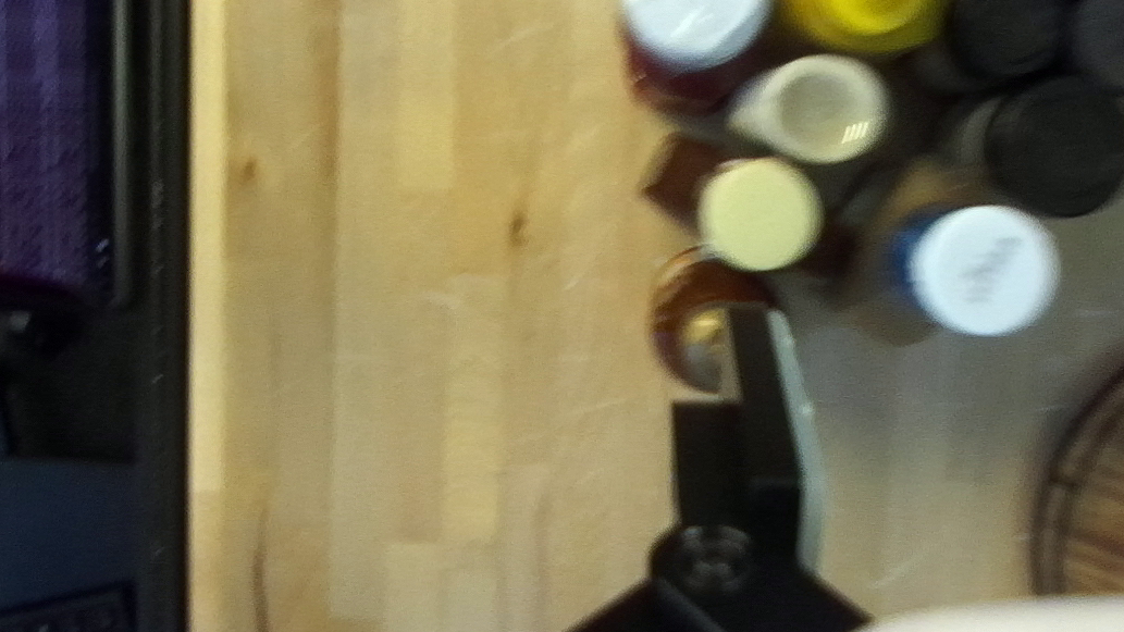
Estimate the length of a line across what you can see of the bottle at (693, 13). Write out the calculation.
Physical size ≈ 5.4 cm
Endpoints: (620, 13), (770, 13)
Size in the image = 770 − 620 = 150 px
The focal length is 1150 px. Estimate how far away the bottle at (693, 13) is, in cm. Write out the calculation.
Depth = focal length × physical size / size in the image = 1150 × 5.4 / 150 = 41.4 cm
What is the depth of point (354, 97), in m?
0.563
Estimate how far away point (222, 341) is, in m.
0.578
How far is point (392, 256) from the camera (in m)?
0.572
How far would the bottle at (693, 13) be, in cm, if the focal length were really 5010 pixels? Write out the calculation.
Depth = focal length × physical size / size in the image = 5010 × 5.4 / 150 = 180.4 cm
